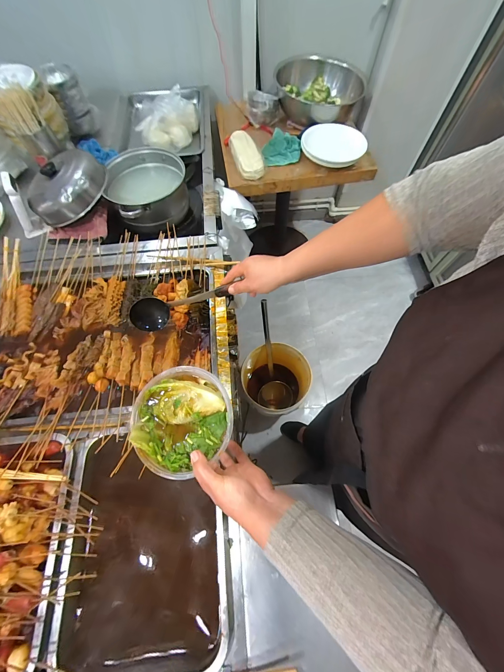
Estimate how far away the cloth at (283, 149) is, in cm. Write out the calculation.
Edges: (261, 150), (301, 150)
True size ≈ 16.6 cm
Size in the image = 301 − 261 = 40 px
Focal length ≈ 260 px
Depth = focal length × true size / size in the image = 260 × 16.6 / 40 = 107.9 cm
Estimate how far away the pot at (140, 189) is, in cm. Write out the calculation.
Edges: (102, 193), (188, 193)
True size ≈ 29.0 cm
Size in the image = 188 − 102 = 86 px
Depth = focal length × true size / size in the image = 260 × 29.0 / 86 = 87.7 cm
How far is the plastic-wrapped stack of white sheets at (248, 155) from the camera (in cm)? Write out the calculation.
Edges: (237, 130), (256, 180)
True size ≈ 21.9 cm
Size in the image = √((256 − 237)² + (180 − 130)²) = 53 px
Depth = focal length × true size / size in the image = 260 × 21.9 / 53 = 107.4 cm
